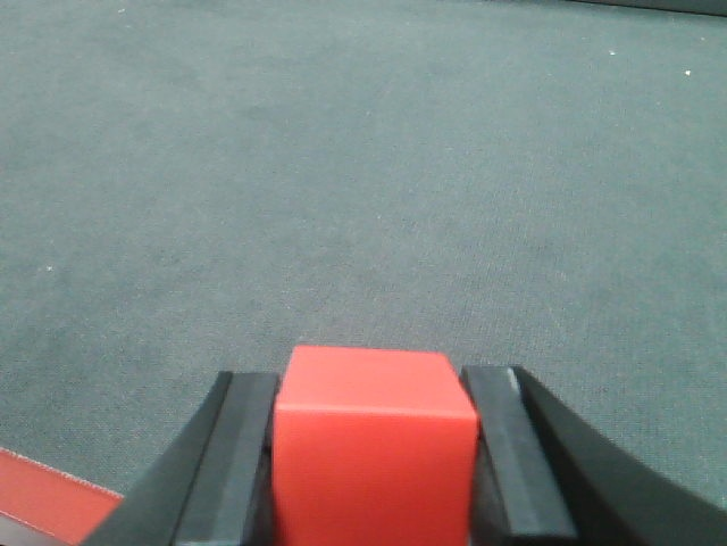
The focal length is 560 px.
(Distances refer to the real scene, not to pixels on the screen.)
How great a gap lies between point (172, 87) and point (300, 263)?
368mm

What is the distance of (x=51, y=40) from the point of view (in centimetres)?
80.0

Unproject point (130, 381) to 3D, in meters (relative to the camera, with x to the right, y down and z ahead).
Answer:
(-0.155, 0.085, 0.377)

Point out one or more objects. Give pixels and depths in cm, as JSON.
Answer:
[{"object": "dark grey woven mat", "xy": [364, 171], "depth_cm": 55.3}, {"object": "magnetic block", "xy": [375, 456], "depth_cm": 9.4}, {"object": "desk", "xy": [46, 501], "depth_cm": 31.8}]

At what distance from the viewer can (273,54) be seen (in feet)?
2.481

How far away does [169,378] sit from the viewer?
0.379m

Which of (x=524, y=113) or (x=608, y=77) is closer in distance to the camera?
(x=524, y=113)

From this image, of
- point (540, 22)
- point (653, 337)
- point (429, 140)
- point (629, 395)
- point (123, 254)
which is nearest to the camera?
point (629, 395)

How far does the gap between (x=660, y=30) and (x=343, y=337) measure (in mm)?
669

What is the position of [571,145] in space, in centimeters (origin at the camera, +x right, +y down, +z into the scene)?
(21.3, -11.1, 57.6)

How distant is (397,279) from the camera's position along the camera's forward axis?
44.2cm

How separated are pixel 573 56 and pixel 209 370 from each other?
605 mm

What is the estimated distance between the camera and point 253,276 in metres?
0.447

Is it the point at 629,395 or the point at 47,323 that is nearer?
the point at 629,395

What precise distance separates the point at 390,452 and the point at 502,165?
492 millimetres

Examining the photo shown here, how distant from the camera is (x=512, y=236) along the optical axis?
47.6 cm

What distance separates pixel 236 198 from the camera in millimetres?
525

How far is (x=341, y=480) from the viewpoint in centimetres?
9.4
